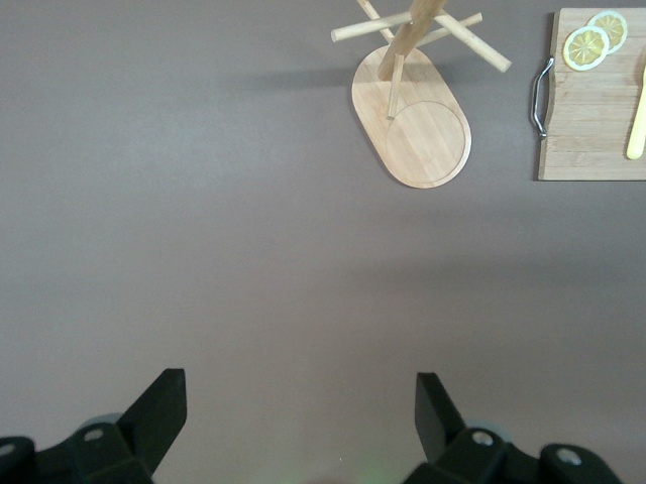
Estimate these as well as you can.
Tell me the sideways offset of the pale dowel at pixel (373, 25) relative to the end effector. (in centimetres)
5.1 cm right
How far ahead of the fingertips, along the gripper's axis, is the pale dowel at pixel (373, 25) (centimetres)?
~19.4 cm
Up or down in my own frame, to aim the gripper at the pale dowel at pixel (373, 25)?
up
